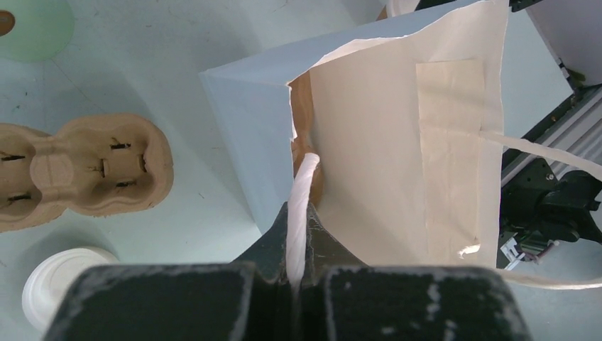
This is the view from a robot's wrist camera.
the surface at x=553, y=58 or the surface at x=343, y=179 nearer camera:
surface at x=343, y=179
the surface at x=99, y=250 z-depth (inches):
14.1
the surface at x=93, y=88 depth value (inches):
15.1
